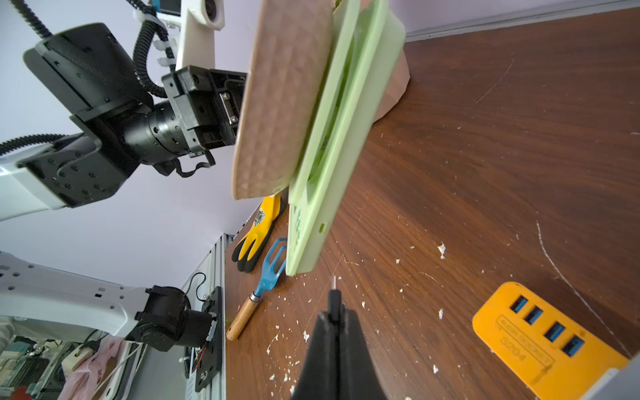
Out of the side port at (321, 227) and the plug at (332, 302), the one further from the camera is the side port.
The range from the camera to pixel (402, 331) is 234 mm.
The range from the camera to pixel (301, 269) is 167 mm.
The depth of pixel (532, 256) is 193 mm.
